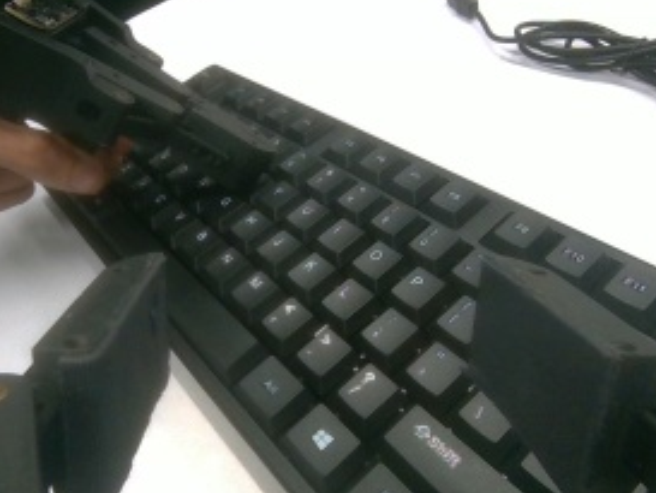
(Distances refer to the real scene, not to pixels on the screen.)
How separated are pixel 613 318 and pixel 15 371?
0.705ft

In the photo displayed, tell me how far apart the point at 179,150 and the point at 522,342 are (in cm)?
17.2

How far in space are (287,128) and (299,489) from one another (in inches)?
6.77

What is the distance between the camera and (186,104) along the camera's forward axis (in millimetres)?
215

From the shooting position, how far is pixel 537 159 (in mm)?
245

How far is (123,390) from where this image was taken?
0.239ft

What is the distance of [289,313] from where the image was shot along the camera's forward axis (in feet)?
0.584

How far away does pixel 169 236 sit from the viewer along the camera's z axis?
0.713 feet

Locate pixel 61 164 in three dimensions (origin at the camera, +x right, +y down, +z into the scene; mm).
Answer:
(-112, -34, 209)

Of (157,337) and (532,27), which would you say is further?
(532,27)

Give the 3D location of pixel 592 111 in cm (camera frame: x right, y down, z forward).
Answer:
(12.5, -6.4, 26.3)

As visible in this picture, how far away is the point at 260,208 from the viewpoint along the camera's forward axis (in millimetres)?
222

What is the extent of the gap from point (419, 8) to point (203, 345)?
0.295 metres

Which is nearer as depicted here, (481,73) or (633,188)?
(633,188)

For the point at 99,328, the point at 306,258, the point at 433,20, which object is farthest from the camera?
the point at 433,20

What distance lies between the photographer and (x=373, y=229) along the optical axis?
0.661 ft

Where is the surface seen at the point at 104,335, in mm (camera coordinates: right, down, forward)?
(-31, 12, 69)

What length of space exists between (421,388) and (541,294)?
0.077 meters

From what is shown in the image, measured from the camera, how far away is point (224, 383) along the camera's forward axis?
0.169 meters

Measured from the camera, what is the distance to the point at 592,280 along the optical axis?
170mm

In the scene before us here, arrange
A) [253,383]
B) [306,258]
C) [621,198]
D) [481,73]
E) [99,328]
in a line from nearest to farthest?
[99,328] → [253,383] → [306,258] → [621,198] → [481,73]

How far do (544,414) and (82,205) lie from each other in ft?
0.747

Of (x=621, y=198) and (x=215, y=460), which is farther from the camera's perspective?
(x=621, y=198)
